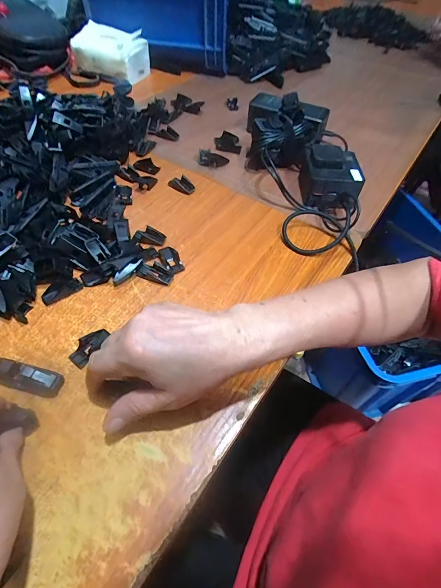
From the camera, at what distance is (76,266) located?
376mm

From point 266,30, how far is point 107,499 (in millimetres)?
976

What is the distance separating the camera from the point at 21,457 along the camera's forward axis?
0.260m

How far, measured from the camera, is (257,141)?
19.12 inches

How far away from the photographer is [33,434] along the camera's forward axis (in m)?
0.272

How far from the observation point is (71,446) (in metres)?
0.267

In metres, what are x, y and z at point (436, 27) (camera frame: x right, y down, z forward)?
(0.557, -0.686, 0.834)

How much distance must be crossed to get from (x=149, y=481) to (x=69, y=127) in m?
0.484

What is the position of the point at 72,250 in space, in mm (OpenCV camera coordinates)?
(-169, -49, 368)

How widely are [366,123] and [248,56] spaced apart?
1.109 feet

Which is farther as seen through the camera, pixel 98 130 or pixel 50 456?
pixel 98 130

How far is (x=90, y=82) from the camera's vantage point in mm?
697

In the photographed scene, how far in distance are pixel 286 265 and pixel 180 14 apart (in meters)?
0.647

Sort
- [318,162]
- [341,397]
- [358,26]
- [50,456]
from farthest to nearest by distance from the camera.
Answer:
1. [358,26]
2. [341,397]
3. [318,162]
4. [50,456]

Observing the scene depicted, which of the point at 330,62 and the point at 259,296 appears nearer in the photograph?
the point at 259,296

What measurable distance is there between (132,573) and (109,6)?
3.144ft

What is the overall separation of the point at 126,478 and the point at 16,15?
3.113 feet

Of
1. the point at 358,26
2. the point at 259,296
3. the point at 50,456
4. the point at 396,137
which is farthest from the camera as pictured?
the point at 358,26

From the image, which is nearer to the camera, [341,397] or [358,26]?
[341,397]

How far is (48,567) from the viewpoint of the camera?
221 millimetres

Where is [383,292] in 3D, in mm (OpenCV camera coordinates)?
(147, -1, 292)

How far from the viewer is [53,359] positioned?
1.023 feet

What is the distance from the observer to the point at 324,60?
835mm
